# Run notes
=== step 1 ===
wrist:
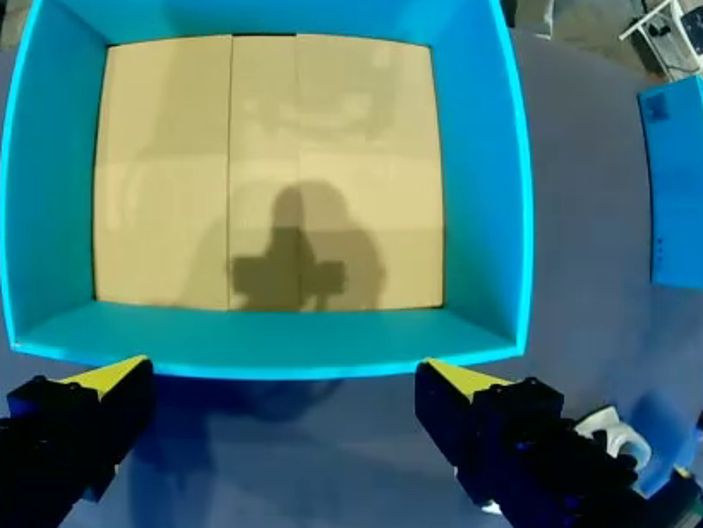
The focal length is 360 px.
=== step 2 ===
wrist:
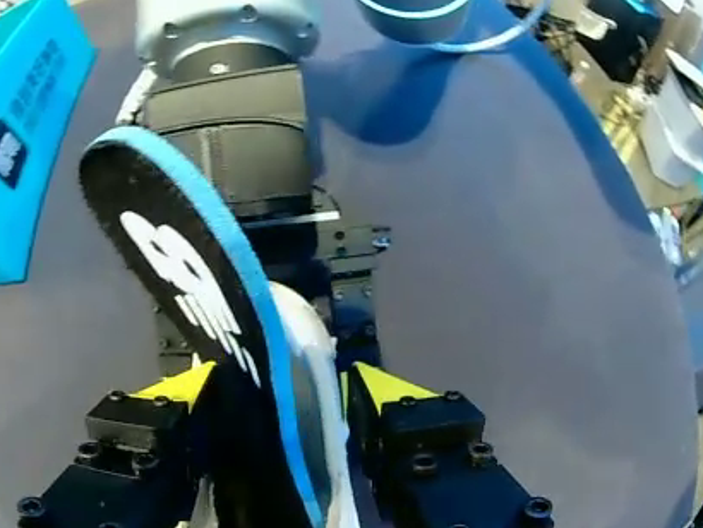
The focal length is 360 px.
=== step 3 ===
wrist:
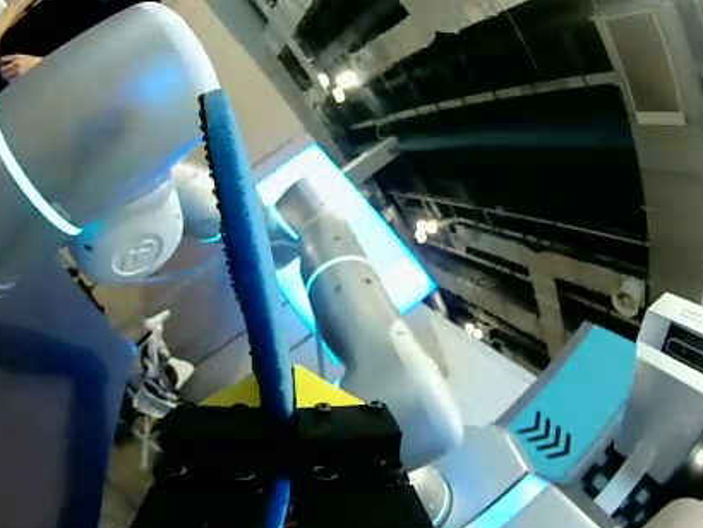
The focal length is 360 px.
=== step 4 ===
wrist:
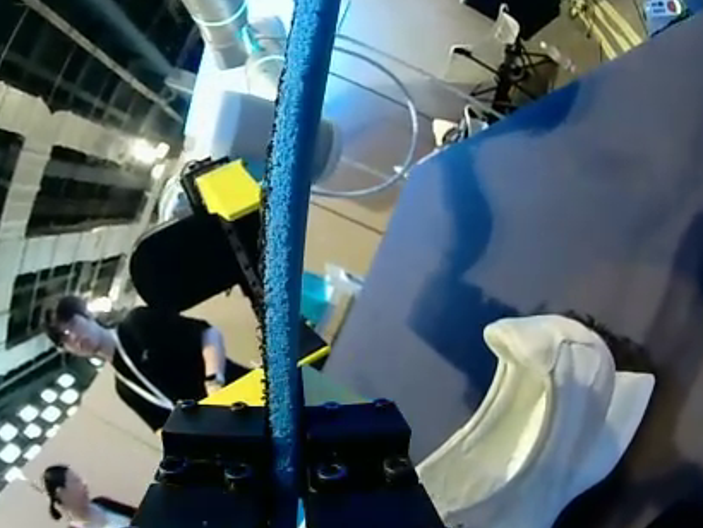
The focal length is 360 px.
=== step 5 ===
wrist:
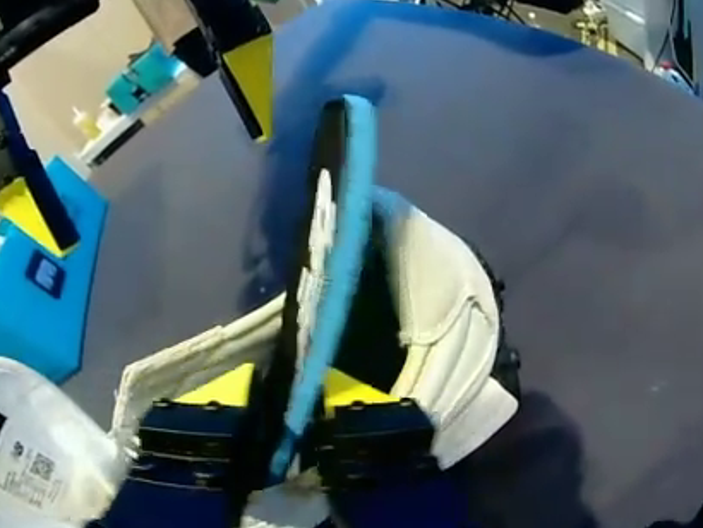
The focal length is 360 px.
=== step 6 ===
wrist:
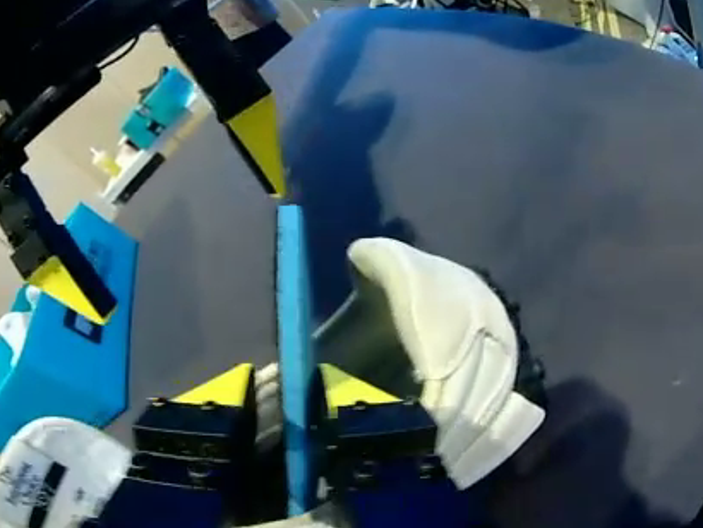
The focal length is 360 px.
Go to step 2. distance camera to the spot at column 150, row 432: 2.6 inches
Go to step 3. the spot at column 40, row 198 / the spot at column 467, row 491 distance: 22.6 inches
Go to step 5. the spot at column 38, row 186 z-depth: 3.7 inches
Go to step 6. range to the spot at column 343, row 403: 3.6 inches
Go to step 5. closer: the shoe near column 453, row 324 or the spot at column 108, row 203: the shoe near column 453, row 324
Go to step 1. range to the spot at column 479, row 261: 11.6 inches
